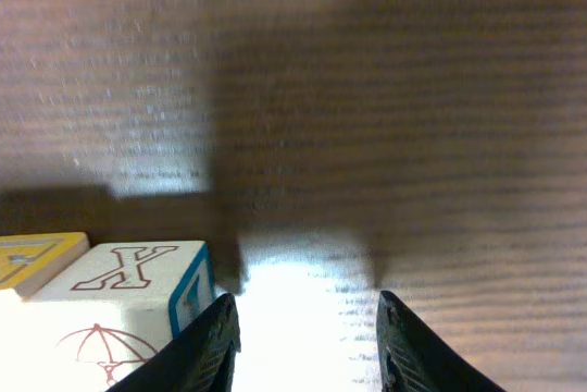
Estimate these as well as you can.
To center the X-printed block at pixel [129, 289] on the tool axis, the gripper moves 4 centimeters left and 2 centimeters up.
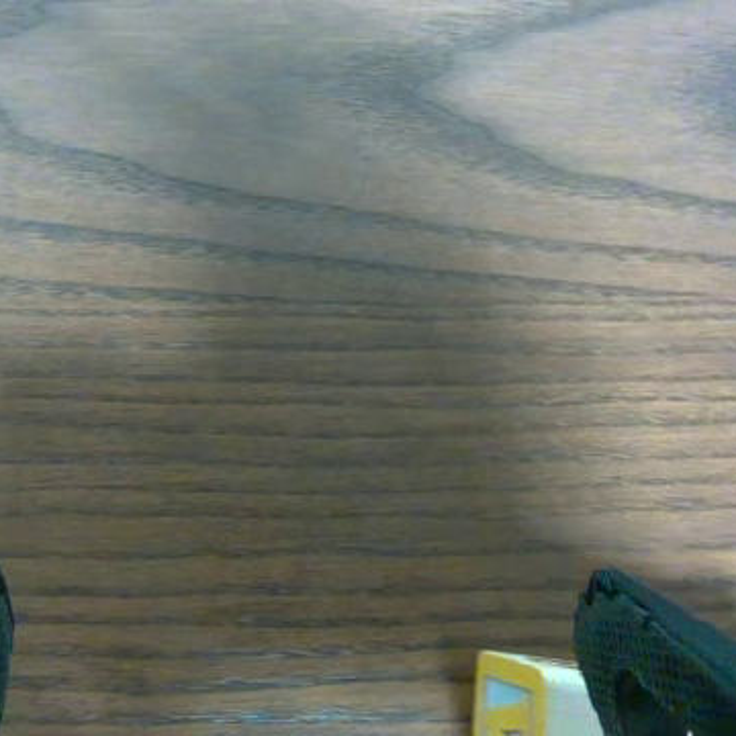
To center the yellow-edged block at pixel [518, 694] on the tool axis, the gripper moves 4 centimeters right and 3 centimeters down.
